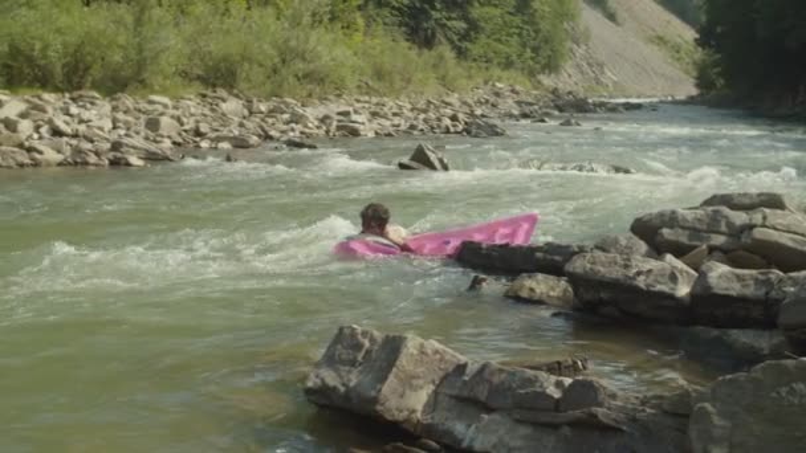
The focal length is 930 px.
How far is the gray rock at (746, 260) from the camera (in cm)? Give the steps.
Edges: (727, 260), (770, 264)
Physical size ≈ 32.4 cm
Size in the image = sqrt((770 - 727)^2 + (264 - 260)^2) = 43 px
Distance = focal length * physical size / size in the image = 930 * 32.4 / 43 = 700.7 cm
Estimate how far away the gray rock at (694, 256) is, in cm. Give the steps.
Edges: (706, 245), (688, 266)
Physical size ≈ 21.9 cm
Size in the image = sqrt((706 - 688)^2 + (266 - 245)^2) = 28 px
Distance = focal length * physical size / size in the image = 930 * 21.9 / 28 = 727.4 cm
